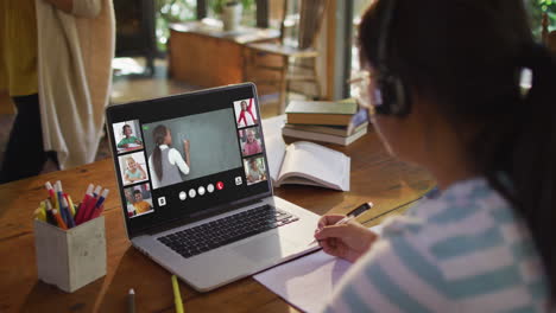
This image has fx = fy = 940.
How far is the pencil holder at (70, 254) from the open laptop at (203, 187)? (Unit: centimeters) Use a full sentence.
The open laptop at (203, 187) lies at a distance from the pencil holder at (70, 254) of about 33.4 cm.

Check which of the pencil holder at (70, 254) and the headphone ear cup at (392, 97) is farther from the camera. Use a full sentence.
When the pencil holder at (70, 254) and the headphone ear cup at (392, 97) are compared by camera distance, the farther is the pencil holder.

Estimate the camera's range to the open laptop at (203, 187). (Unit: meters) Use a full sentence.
In camera coordinates, the open laptop at (203, 187) has a depth of 1.778 m.

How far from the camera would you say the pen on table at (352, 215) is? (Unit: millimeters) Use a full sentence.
In camera coordinates, the pen on table at (352, 215) has a depth of 1769 mm.

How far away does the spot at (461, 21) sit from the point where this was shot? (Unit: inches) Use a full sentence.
From where the picture was taken, the spot at (461, 21) is about 46.9 in away.

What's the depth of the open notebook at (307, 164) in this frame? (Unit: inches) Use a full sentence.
The open notebook at (307, 164) appears at a camera distance of 78.3 in.

